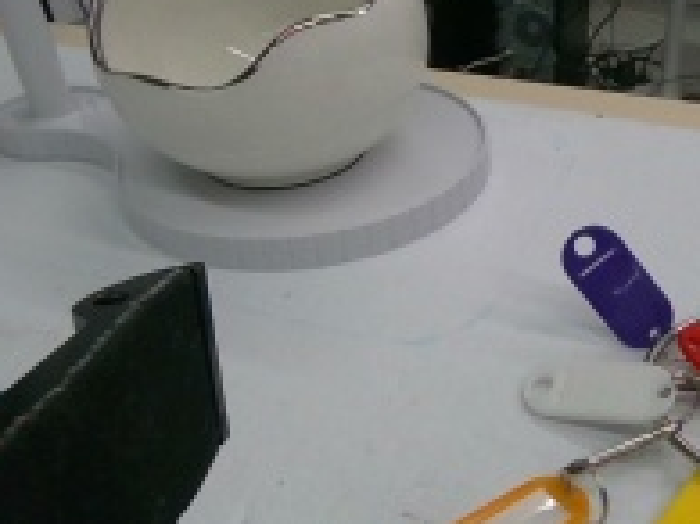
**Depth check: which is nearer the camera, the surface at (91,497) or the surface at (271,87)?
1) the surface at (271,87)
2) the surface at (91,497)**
2)

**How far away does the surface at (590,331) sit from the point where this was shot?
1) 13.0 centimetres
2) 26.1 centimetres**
2)

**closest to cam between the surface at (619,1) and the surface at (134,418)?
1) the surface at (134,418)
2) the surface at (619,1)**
1)

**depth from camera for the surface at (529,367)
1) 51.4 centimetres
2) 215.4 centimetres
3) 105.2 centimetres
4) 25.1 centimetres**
4)

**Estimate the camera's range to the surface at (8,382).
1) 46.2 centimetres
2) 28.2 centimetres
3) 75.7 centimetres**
2)

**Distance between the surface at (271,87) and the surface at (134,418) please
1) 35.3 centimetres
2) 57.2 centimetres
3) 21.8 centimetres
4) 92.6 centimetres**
3)

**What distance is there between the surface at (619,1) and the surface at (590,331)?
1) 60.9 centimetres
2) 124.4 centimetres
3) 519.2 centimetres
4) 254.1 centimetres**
4)

